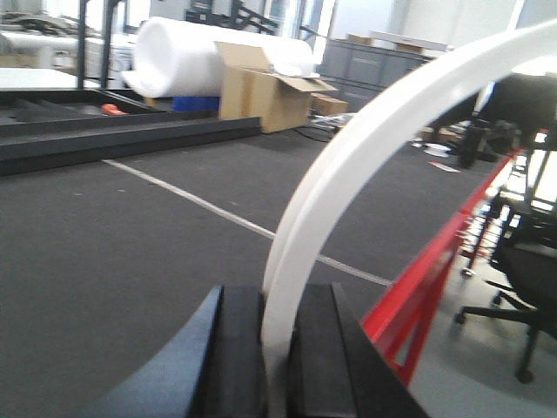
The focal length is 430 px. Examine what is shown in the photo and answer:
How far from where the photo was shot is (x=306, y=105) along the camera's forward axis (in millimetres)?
2326

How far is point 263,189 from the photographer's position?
1286mm

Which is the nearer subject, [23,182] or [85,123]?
[23,182]

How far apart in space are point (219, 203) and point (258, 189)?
186 mm

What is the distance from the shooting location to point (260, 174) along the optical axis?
141.1 centimetres

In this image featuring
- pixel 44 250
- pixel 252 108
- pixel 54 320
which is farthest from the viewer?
pixel 252 108

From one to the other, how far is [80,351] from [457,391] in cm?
185.6

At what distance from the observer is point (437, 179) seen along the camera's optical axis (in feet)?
5.12

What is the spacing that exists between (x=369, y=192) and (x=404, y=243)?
37.4 cm

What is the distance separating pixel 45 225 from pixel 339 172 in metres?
0.86

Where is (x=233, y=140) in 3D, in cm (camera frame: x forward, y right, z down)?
(181.0, -14.6, -21.0)

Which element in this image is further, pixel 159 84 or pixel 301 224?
pixel 159 84

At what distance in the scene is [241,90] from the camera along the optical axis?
200.1cm

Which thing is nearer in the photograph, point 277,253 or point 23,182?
point 277,253

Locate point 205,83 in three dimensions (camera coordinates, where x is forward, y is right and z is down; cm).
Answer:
(208.8, -30.3, -51.9)

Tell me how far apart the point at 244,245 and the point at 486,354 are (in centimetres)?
189.0

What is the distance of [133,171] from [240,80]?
875mm

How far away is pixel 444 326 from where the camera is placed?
235.4 cm

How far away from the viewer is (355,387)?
0.08m

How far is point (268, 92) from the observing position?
6.392ft

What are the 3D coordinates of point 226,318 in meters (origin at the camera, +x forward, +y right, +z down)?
(0.103, -0.010, 0.030)

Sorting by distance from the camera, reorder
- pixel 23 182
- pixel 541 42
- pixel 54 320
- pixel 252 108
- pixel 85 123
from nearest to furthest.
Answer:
pixel 541 42
pixel 54 320
pixel 23 182
pixel 85 123
pixel 252 108

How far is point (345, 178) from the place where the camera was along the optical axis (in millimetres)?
92
